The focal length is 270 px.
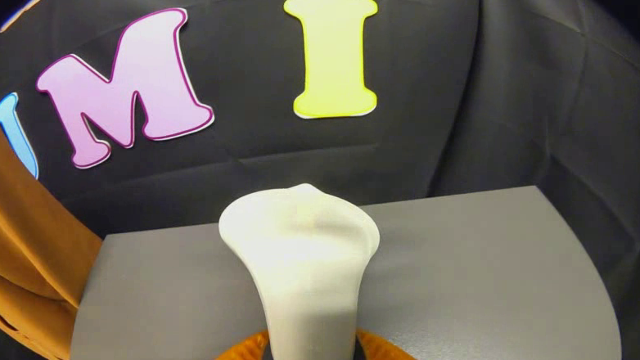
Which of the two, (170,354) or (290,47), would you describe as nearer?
(170,354)

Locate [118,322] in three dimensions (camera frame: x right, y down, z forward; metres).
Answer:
(-0.160, 0.119, 0.134)

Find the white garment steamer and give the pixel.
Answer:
[302, 281]

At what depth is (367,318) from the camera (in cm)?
13.8

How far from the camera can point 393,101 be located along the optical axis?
0.558 metres

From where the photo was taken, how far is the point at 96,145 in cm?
43.1

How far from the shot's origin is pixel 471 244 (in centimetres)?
17.6

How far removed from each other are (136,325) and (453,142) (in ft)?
2.404

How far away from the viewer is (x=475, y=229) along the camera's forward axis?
0.616 ft

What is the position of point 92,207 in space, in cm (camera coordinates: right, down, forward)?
(-59.7, 5.1, 51.3)

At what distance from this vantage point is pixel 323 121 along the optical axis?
0.560 m

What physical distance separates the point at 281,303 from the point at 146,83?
0.509 metres

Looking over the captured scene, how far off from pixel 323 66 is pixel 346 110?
11.9cm

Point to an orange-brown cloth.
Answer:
[0,241]

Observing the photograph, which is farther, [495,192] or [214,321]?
[495,192]

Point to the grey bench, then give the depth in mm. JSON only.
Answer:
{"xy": [482, 281], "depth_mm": 150}

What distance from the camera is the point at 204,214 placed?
2.053 ft

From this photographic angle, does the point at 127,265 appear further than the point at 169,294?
Yes

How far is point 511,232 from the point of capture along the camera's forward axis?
0.181 m

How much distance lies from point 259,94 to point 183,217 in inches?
15.42
